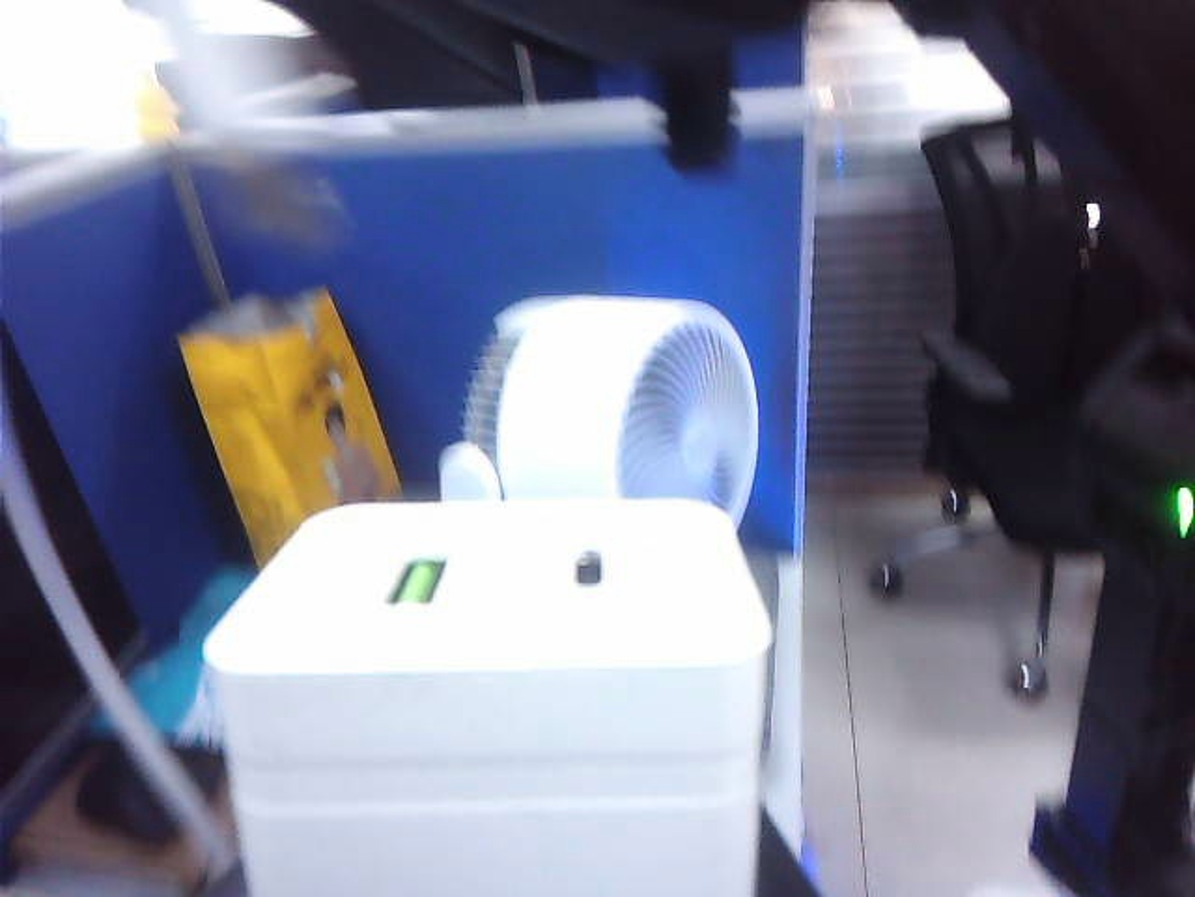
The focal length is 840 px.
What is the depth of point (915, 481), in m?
2.418
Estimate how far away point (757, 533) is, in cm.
91.8
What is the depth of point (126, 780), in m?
0.664
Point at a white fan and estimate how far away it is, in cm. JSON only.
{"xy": [600, 393], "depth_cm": 53.9}
